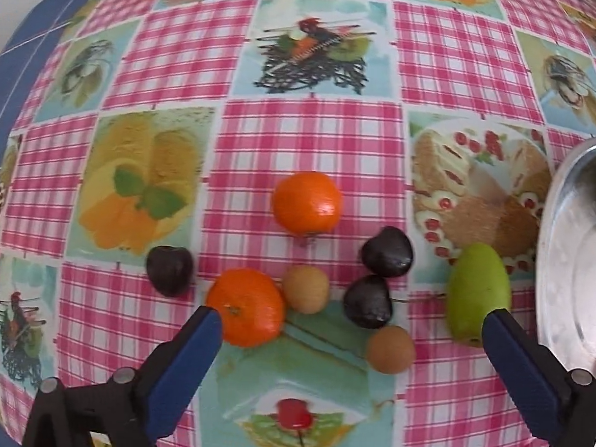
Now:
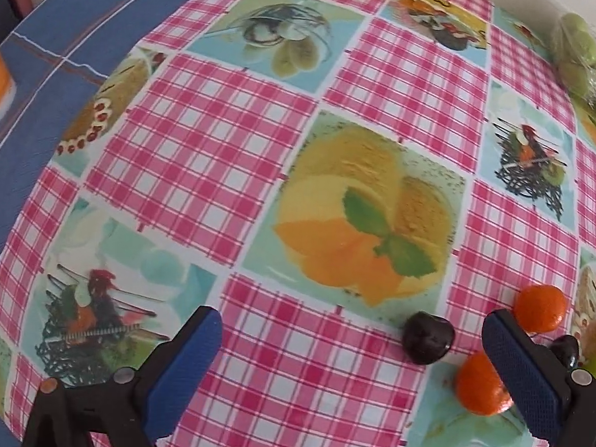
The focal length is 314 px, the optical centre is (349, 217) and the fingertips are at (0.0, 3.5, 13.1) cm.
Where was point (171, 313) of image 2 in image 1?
[43, 303]
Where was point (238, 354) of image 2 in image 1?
[75, 319]
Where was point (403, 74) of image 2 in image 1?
[164, 48]
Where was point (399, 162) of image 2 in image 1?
[151, 126]
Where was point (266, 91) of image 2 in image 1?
[71, 126]
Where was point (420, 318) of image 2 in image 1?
[151, 252]
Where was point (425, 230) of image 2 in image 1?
[174, 172]
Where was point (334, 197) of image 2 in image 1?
[108, 179]
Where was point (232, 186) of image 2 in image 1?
[58, 203]
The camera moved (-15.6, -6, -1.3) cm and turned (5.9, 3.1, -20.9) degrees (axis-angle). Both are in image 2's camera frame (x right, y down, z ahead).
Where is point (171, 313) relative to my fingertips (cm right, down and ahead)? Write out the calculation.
Match in image 1: (43, 303)
Lens distortion: too large to triangulate
Depth ≈ 14.0 cm
Right of the camera ≈ -9.4 cm
Down from the camera ≈ 5.0 cm
From the fingertips = (right, down, depth) - fingertips = (-9.4, 5.0, 14.0) - (0.0, 3.5, 13.1) = (-9.4, 1.5, 0.9) cm
Is that point where the fingertips would close? no
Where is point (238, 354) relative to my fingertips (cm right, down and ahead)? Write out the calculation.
Match in image 1: (75, 319)
Lens distortion: too large to triangulate
Depth ≈ 14.3 cm
Right of the camera ≈ -5.7 cm
Down from the camera ≈ 7.0 cm
From the fingertips = (right, down, depth) - fingertips = (-5.7, 7.0, 14.3) - (0.0, 3.5, 13.1) = (-5.7, 3.5, 1.2) cm
Is that point where the fingertips would close? no
